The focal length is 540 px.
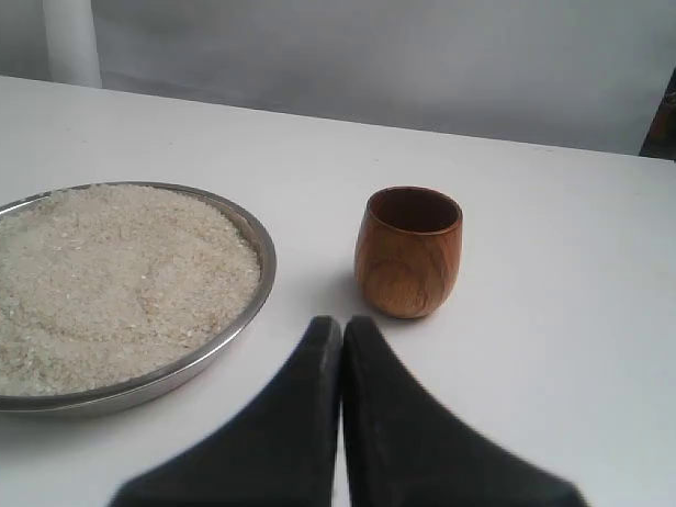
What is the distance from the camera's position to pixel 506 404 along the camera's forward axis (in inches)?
13.32

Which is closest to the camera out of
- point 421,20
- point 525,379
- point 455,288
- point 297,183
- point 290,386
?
point 290,386

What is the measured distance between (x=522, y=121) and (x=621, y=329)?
1.327 feet

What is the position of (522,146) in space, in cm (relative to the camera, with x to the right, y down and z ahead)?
(22.6, -13.1, 66.2)

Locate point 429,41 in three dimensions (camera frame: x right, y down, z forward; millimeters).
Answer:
(119, -276, 698)

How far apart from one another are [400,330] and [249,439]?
31.9cm

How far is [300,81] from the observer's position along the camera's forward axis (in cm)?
77.5

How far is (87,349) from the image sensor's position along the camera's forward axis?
12.35 inches

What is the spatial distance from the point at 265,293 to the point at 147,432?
105mm

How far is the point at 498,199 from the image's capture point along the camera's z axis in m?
0.551

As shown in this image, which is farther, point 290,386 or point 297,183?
point 297,183

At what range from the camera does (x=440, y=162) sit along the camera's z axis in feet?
2.000

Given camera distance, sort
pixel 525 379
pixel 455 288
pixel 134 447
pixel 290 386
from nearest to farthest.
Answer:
1. pixel 290 386
2. pixel 134 447
3. pixel 525 379
4. pixel 455 288

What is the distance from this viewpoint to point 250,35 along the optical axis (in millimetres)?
754

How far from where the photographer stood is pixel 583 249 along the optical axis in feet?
1.596

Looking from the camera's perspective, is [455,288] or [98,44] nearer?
[455,288]

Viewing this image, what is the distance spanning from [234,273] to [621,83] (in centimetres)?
57.4

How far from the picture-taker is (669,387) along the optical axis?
360mm

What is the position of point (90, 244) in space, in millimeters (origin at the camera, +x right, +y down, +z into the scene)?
(-178, -7, 391)

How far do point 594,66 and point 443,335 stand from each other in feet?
1.570

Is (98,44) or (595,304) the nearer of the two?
(595,304)

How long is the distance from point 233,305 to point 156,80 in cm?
60.6

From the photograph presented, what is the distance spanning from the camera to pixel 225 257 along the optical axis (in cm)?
39.2
